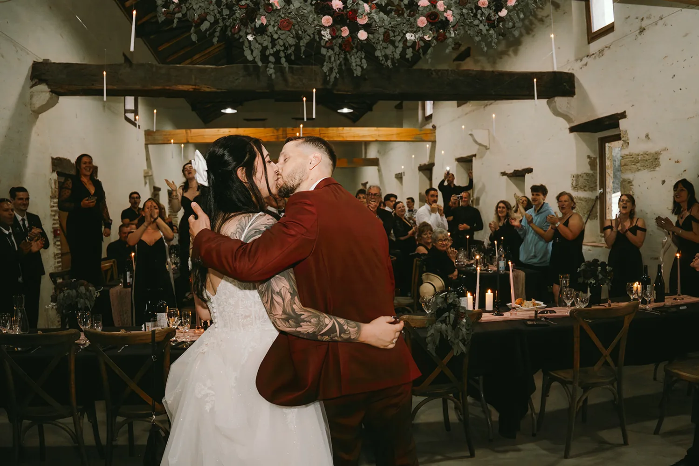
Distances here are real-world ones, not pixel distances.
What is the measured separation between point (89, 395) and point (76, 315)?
60 cm

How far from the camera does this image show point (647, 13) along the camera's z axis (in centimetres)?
570

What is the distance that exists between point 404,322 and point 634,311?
4.40ft

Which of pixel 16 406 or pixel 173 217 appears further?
pixel 173 217

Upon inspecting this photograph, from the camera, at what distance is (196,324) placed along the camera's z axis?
133 inches

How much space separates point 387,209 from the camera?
28.2ft

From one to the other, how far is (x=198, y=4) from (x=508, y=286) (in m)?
4.18

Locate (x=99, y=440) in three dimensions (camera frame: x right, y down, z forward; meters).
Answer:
(-1.47, 1.23, 3.11)

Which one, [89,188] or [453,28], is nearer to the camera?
[453,28]

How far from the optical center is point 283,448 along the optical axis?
4.96 feet

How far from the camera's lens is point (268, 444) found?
151 centimetres

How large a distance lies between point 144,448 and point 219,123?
57.1 ft

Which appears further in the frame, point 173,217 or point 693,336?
point 173,217

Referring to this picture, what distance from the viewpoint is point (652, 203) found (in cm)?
584

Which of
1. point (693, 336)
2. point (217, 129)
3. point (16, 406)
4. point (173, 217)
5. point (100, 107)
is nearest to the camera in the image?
point (16, 406)

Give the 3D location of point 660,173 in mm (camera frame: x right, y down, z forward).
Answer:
(3367, -649, 5703)

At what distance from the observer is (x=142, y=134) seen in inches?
470

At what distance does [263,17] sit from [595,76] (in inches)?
181

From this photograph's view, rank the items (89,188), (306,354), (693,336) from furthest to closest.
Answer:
(89,188) → (693,336) → (306,354)

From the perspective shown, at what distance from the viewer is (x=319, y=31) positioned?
427 cm

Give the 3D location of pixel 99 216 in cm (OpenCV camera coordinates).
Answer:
(-283, -19, 597)

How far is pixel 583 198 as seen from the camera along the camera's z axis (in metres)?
7.14

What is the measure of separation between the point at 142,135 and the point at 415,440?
1056cm
